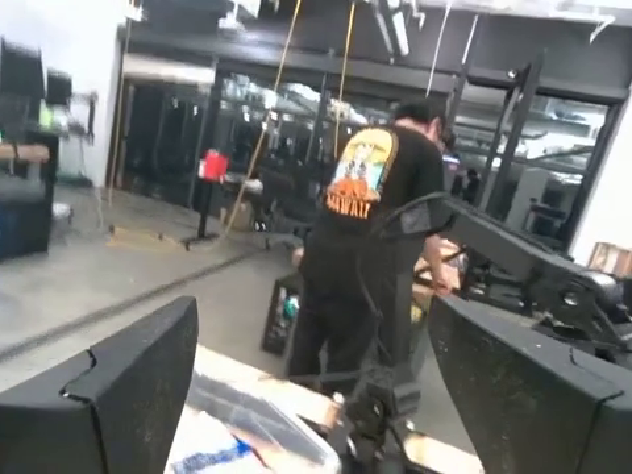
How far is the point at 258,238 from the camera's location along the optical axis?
505.8cm

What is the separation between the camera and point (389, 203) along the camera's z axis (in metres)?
1.373

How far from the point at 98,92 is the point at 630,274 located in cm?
569.4

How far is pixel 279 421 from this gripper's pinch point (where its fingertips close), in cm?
48.8

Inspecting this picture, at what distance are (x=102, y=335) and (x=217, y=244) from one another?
8.279ft

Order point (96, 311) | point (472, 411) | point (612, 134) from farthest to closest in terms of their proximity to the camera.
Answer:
point (612, 134) → point (96, 311) → point (472, 411)

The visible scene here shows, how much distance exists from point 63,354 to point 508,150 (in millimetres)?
2423

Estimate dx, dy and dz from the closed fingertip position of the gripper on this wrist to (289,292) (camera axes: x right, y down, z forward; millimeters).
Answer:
(-173, 326, 2524)

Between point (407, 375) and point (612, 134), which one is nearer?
point (407, 375)

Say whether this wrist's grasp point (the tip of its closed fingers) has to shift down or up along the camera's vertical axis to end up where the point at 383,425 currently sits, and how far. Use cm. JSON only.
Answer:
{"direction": "down", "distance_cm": 27.3}

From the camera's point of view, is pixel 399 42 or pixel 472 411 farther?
pixel 399 42

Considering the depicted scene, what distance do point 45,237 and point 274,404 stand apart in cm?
360.2

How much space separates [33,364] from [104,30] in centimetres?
400.5

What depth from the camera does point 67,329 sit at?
8.062 ft

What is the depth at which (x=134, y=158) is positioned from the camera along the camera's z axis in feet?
17.031

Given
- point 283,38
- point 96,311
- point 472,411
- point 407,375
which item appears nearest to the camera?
point 472,411

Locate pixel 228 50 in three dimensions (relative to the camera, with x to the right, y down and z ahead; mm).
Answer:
(-976, -2064, 4666)

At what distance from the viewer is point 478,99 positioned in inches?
156.58

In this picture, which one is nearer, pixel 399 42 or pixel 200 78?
pixel 399 42

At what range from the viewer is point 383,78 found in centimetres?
423.5

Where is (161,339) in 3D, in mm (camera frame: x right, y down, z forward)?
(-29, 19, 78)

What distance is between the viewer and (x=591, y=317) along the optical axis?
0.451 metres

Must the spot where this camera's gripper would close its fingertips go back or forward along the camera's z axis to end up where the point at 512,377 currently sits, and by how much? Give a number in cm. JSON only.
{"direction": "back", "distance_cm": 3.2}

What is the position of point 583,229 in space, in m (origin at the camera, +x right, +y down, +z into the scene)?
(2.372, -0.063, 3.968)

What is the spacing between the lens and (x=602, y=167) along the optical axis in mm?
3855

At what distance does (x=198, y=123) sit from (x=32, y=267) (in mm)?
2487

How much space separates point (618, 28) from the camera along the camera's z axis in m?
3.651
